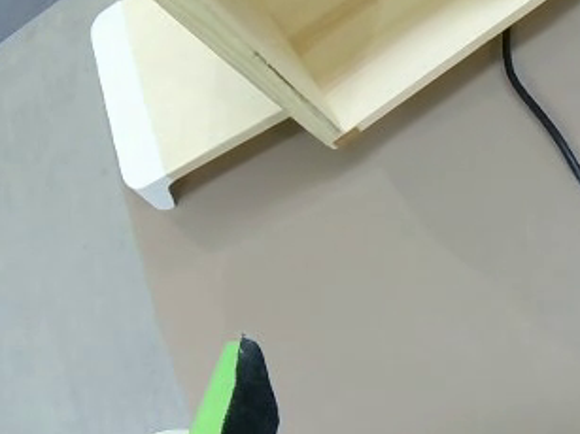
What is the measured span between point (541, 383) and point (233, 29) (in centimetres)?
32.7

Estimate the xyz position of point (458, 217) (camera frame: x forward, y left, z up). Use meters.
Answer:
(0.513, -0.128, -0.002)

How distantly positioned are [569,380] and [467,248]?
127 millimetres

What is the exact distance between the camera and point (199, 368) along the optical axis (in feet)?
1.884

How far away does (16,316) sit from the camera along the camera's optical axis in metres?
1.599

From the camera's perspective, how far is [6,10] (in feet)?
5.802

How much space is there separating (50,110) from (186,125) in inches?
48.41

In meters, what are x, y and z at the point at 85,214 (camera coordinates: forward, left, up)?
(1.560, 0.478, 0.000)

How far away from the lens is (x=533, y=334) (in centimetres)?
47.5

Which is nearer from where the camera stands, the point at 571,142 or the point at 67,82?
the point at 571,142

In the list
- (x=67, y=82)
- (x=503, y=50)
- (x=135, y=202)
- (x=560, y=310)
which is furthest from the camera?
(x=67, y=82)

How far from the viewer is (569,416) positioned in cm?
45.4

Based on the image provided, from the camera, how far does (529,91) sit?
19.97 inches

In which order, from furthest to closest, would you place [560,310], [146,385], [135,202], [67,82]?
[67,82] > [146,385] > [135,202] > [560,310]

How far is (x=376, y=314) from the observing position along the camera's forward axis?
1.724ft

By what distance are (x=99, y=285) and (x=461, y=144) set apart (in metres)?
1.166

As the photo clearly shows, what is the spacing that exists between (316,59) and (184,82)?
0.134 m

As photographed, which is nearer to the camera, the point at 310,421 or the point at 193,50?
the point at 310,421

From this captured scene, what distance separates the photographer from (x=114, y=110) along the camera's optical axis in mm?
606

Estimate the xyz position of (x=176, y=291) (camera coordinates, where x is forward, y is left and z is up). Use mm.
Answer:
(598, 100, -66)

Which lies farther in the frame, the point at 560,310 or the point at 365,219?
the point at 365,219

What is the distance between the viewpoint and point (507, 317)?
1.592ft

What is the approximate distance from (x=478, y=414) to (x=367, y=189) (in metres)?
0.197
